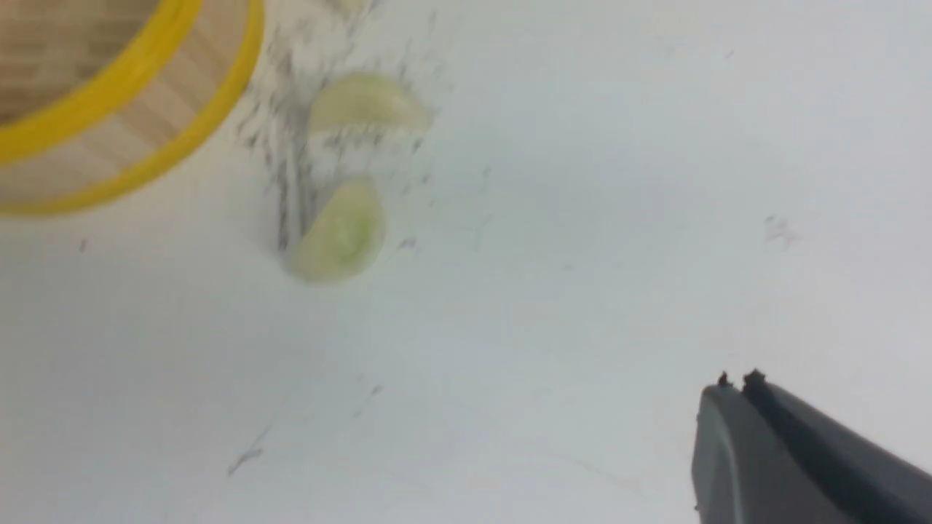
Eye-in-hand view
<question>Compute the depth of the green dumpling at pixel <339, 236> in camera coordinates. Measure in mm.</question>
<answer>Somewhere near 326 mm.</answer>
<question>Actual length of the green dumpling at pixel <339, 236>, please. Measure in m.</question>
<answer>Estimated 0.055 m.</answer>
